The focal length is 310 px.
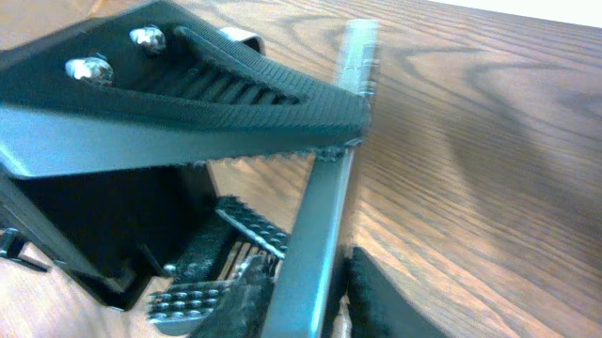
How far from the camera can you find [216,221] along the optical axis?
15.7cm

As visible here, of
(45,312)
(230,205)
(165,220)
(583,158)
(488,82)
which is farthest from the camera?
(45,312)

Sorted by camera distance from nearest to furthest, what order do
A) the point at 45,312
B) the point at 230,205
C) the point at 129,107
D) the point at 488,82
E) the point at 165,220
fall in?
the point at 129,107 < the point at 165,220 < the point at 230,205 < the point at 488,82 < the point at 45,312

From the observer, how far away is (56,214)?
3.15 inches

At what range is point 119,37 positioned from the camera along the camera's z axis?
3.13 inches

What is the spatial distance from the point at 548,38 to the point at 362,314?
17.45 inches

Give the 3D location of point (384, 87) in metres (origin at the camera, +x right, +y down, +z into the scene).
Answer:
(0.111, -0.103, 0.394)

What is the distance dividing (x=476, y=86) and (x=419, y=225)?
0.182m

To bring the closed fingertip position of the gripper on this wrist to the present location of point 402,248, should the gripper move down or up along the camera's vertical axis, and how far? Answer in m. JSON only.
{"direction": "down", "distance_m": 0.048}

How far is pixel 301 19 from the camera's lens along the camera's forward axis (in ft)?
1.607

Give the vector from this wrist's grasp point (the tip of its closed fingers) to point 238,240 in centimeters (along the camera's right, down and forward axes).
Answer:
(-3.0, 0.2, 5.9)

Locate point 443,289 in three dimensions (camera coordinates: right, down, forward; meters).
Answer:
(0.138, 0.116, 0.287)

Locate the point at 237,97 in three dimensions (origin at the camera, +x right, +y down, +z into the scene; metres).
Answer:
(-0.016, -0.019, 0.081)

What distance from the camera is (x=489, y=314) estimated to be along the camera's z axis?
0.881 ft

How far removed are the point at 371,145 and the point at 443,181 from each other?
90 millimetres

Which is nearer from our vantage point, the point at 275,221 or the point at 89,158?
the point at 89,158

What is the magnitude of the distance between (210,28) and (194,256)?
9.9 cm

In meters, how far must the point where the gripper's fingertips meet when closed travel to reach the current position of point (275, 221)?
0.275

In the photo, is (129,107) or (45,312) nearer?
(129,107)

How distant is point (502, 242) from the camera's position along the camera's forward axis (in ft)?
0.944

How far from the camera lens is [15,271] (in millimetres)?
460

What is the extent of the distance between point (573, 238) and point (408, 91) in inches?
8.72

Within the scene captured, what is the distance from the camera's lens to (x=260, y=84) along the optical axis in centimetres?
8.1

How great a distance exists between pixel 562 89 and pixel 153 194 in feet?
1.350

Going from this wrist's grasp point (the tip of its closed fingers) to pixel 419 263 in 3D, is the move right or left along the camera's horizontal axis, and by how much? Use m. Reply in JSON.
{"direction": "right", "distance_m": 0.121}

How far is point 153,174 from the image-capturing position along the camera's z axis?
0.395 feet

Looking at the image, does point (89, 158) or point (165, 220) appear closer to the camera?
point (89, 158)
